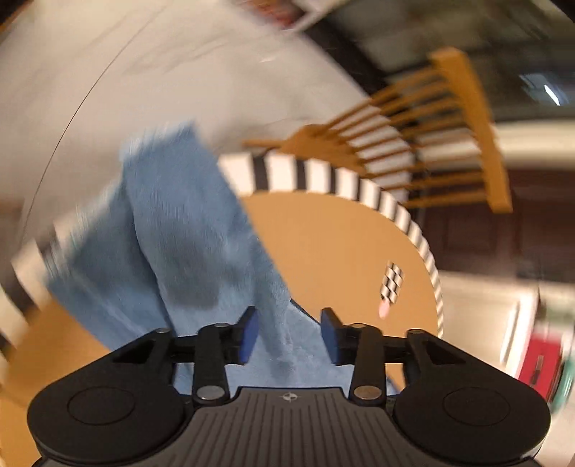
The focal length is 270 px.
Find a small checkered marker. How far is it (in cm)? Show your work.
Pixel: (392, 283)
Edges: (381, 318), (397, 265)
Size in the image = sqrt((397 - 381)^2 + (318 - 265)^2) = 55 px
True size ≈ 10.8 cm
Depth = focal length * true size / size in the image = 270 * 10.8 / 55 = 53.0 cm
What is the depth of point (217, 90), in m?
1.000
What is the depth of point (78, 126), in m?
0.646
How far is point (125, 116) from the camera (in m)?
0.765
